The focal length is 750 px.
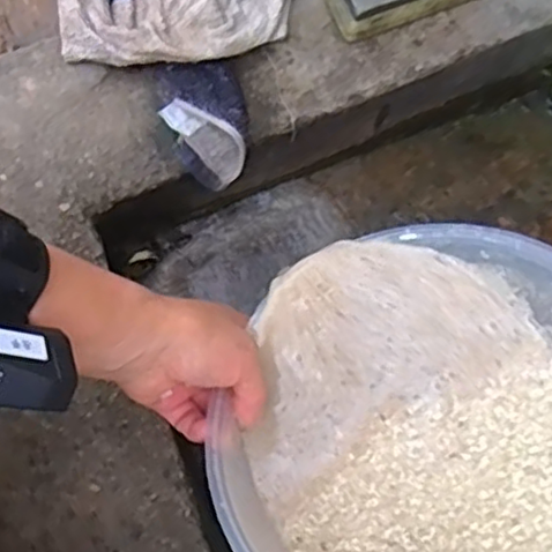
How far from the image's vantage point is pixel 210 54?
53.6 centimetres

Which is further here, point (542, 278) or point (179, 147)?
point (179, 147)

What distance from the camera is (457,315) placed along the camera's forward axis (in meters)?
0.466

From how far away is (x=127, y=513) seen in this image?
0.525m

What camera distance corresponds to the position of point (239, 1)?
0.555 meters

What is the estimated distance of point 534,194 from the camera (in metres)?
0.703

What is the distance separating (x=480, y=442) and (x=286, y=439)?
0.354 ft

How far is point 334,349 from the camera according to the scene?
46.0 centimetres

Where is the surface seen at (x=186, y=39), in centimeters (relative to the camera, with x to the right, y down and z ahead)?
(-6.5, -17.3, 53.2)

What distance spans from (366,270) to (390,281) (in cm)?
1.6

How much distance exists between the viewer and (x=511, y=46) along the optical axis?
1.957 ft

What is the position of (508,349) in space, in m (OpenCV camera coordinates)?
(0.137, 0.042, 0.470)

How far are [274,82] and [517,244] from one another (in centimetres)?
22.7

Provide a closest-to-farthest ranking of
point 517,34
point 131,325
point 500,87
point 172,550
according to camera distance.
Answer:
point 131,325, point 172,550, point 517,34, point 500,87

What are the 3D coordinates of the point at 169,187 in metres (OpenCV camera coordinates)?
(-0.086, -0.071, 0.590)

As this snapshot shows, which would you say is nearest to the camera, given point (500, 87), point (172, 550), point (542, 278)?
point (542, 278)

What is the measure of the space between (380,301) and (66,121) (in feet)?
0.899

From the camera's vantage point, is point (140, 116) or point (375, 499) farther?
point (140, 116)

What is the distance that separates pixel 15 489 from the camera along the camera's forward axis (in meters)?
0.525

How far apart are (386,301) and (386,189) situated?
0.256m

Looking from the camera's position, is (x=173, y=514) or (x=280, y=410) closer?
(x=280, y=410)

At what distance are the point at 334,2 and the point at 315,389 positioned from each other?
0.302 metres

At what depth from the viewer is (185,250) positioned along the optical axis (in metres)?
0.685
